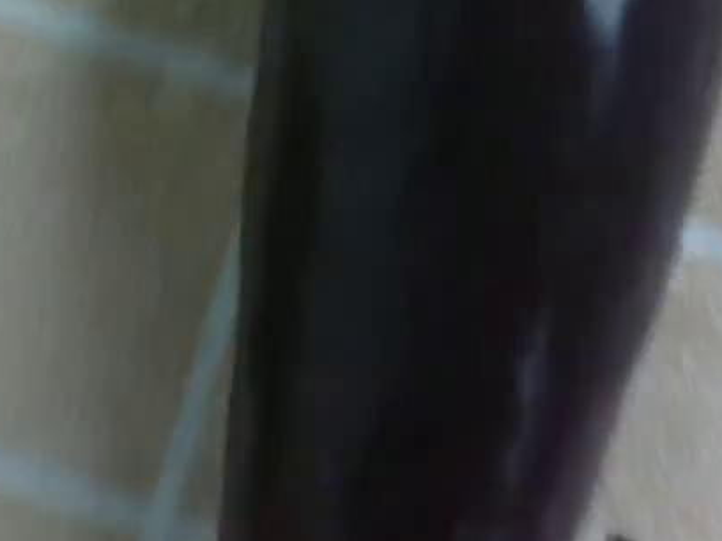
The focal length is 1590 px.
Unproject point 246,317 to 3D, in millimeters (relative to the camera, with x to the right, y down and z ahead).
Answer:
(-11, 4, 151)

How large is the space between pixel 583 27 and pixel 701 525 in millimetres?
66

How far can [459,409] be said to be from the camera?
0.140 metres

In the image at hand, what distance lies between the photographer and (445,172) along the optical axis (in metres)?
0.135

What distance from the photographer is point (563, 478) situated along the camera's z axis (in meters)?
0.146

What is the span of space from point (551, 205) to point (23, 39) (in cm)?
6.6

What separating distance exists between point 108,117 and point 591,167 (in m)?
0.059

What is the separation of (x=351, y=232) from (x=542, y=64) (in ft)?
0.071

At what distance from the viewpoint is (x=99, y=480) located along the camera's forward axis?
0.177 m

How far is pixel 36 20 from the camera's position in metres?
0.171

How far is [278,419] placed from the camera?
14.6 cm

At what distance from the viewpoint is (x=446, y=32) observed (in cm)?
13.3

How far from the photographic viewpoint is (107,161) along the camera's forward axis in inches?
6.80

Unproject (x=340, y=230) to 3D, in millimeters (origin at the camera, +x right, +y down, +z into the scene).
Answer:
(-2, -3, 139)

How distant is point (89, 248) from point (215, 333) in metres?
0.017

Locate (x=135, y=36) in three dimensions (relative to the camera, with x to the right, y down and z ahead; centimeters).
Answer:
(-2.4, -2.5, 17.1)

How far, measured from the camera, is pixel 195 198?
0.173 metres
